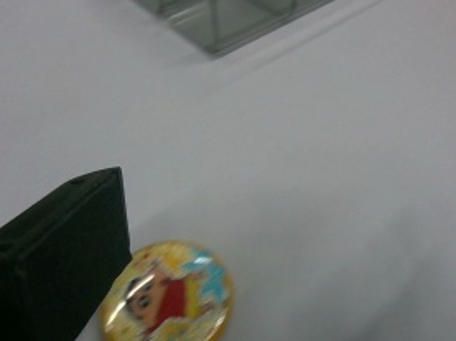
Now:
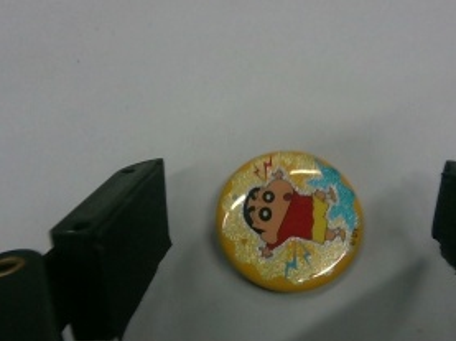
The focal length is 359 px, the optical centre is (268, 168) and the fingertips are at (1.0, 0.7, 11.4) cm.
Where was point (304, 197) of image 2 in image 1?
[178, 281]
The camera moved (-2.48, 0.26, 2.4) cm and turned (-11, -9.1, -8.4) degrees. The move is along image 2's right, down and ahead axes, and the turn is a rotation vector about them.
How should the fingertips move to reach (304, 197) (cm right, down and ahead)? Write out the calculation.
Same point in image 1: (178, 281)
Lens distortion: small
Without the rotation = (178, 281) rotated by (11, 9.1, 8.4) degrees = (229, 198)
Parallax in x = 229 − 304 = -75 px
Pixels from centre = 229 − 268 = -39 px
Depth = (focal length × move right − pixels from centre × move ahead) / parallax = (359 × (-2.48) − (-39) × 2.4) / (-75) = (-890.32 − (-93.6)) / (-75) = -796.72 / (-75) = 10.6 cm
Right of the camera = (x − centre x) × depth / focal length = (304 − 268) × 10.6 / 359 = 1.1 cm
Down from the camera = (y − centre y) × depth / focal length = (197 − 168) × 10.6 / 359 = 0.9 cm
From the fingertips = (right, down, depth) − fingertips = (1.1, 0.9, 10.6) − (1.0, 0.7, 11.4) = (0.1, 0.2, -0.8) cm
Would closing now pinch that exact spot? yes
